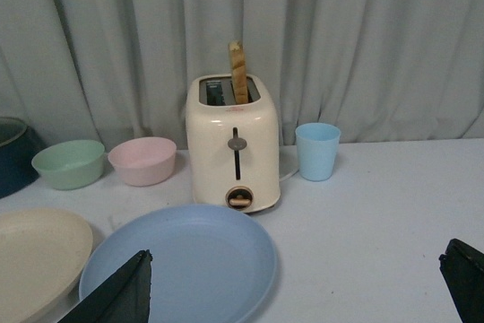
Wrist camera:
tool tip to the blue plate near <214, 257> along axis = 273 mm
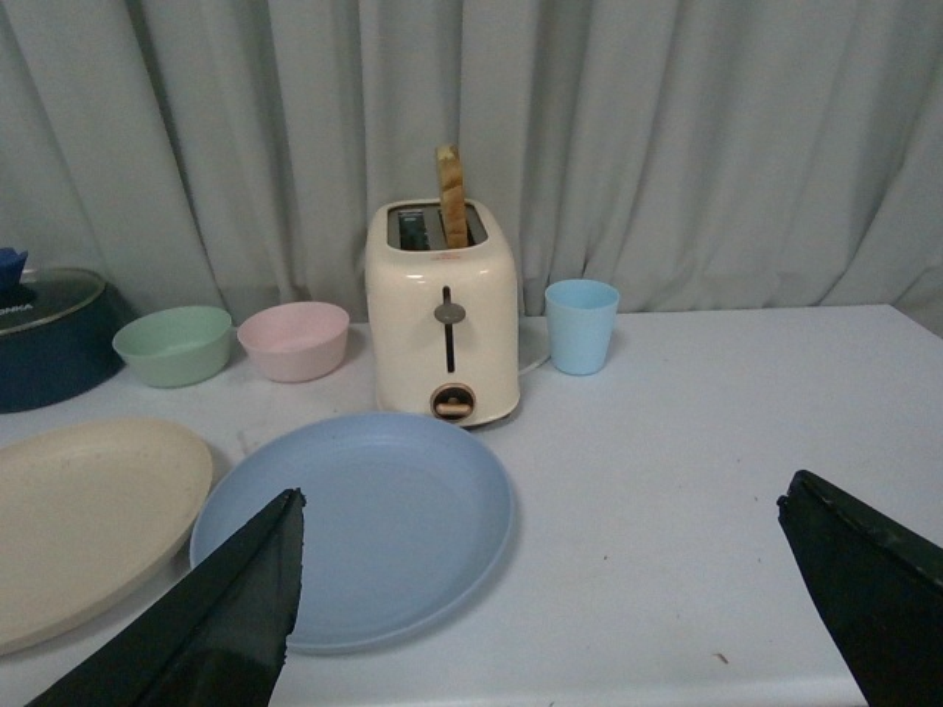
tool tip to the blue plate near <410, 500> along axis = 275 mm
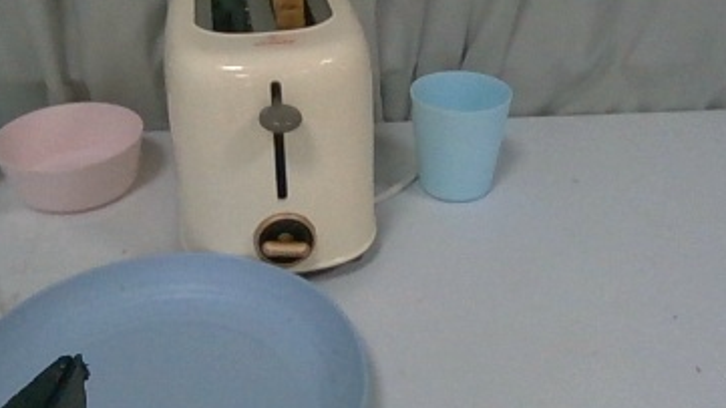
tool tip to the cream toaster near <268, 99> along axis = 355 mm
